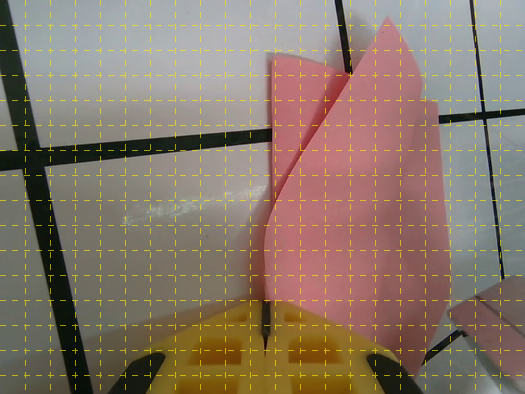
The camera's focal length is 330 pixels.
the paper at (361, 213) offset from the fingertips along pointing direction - 28mm
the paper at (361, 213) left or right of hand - right
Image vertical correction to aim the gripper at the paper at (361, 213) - up
